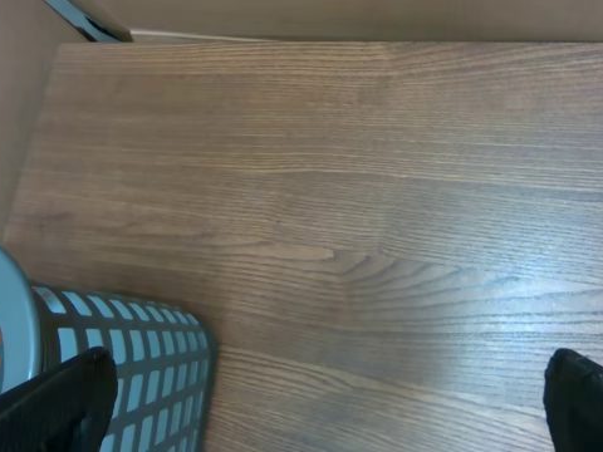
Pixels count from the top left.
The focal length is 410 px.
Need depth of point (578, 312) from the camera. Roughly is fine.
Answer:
Approx. 37cm.
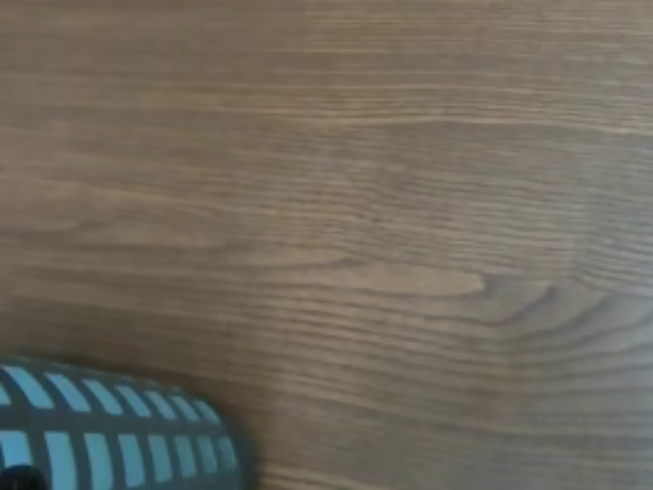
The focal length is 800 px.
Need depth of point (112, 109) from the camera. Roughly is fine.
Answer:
Approx. 56cm.
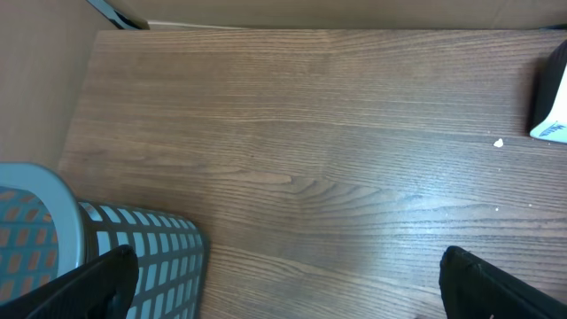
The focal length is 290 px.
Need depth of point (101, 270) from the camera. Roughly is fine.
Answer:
Approx. 7cm.
